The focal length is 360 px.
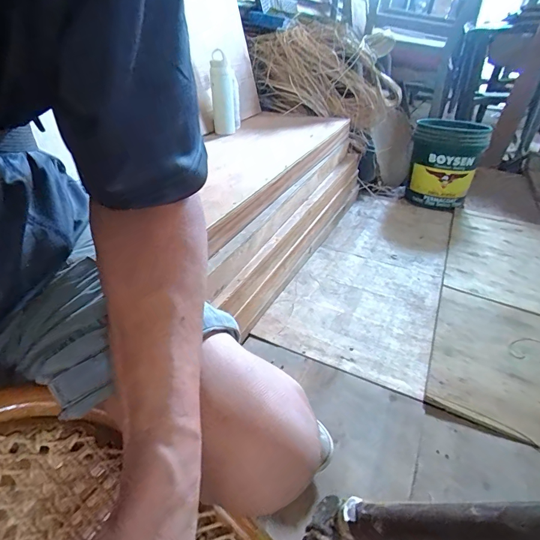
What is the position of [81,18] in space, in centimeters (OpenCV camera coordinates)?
(-8.0, -10.7, 15.4)

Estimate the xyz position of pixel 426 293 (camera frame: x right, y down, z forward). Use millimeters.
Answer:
(443, 67, 1030)

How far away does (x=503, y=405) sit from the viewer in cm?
71.6

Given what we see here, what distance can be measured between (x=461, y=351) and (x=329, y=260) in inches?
18.87

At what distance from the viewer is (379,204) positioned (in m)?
1.514

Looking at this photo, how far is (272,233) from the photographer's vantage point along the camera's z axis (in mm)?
880

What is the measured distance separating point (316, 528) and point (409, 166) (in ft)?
5.491

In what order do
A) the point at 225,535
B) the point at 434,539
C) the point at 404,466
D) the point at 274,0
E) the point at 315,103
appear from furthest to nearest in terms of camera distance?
the point at 274,0 → the point at 315,103 → the point at 404,466 → the point at 225,535 → the point at 434,539

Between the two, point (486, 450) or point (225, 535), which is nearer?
point (225, 535)

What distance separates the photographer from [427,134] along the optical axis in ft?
5.148

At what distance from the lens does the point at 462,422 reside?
27.16 inches

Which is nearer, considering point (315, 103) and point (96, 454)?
point (96, 454)

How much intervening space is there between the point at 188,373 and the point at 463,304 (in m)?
0.963

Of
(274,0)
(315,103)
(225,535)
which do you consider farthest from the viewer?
(274,0)

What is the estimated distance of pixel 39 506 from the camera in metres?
0.236

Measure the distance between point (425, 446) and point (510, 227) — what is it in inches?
47.98

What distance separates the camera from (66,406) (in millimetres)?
247

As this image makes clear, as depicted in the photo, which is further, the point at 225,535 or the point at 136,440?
the point at 225,535

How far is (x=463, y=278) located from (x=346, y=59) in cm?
93.7

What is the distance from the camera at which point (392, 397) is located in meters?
0.725

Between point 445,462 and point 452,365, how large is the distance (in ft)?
0.749

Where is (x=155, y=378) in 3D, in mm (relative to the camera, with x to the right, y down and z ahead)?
(-67, 63, 212)

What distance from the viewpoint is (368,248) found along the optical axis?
1.237 metres
